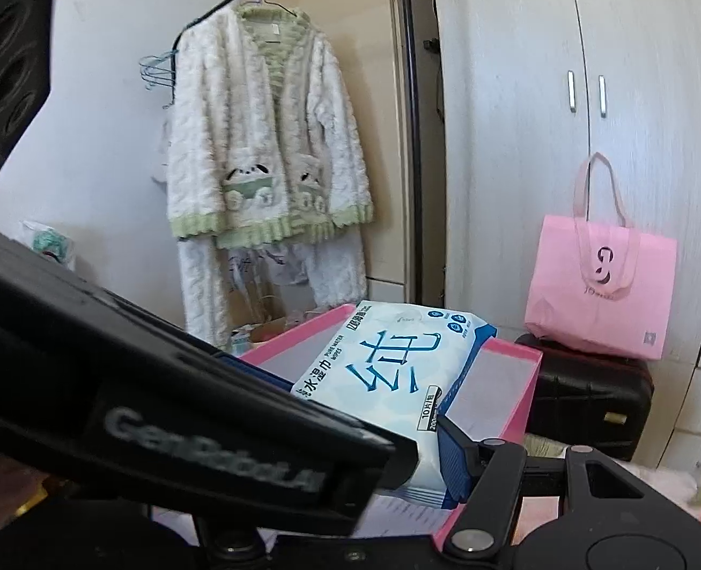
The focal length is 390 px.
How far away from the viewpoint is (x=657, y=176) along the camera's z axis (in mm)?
663

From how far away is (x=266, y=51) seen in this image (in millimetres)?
881

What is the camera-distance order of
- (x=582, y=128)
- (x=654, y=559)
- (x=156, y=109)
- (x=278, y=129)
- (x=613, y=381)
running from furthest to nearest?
(x=156, y=109)
(x=278, y=129)
(x=582, y=128)
(x=613, y=381)
(x=654, y=559)

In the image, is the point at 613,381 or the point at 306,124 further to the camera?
the point at 306,124

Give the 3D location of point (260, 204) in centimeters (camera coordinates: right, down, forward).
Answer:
(-21.2, -19.4, 91.9)

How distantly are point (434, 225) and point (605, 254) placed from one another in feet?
1.892

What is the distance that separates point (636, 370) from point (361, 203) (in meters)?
0.795

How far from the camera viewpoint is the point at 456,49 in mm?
835

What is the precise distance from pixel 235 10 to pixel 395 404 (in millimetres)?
1042

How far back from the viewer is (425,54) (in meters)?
1.099

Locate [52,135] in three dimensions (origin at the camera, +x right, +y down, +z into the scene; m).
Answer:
(-0.967, -0.528, 0.974)

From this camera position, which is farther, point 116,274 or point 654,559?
point 116,274

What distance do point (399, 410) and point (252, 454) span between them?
83 mm

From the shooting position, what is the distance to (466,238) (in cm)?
96.4

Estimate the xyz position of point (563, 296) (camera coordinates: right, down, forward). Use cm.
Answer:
(43.8, 1.3, 74.2)

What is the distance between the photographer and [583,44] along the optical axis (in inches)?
26.25

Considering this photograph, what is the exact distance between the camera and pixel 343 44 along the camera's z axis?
3.589 feet

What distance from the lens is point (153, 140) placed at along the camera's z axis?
4.162ft

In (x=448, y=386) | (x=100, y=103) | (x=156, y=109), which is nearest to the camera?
(x=448, y=386)

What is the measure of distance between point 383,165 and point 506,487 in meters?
1.149

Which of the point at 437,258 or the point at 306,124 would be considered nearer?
the point at 306,124

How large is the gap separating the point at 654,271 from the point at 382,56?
35.85 inches

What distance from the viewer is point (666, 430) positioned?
0.752 metres
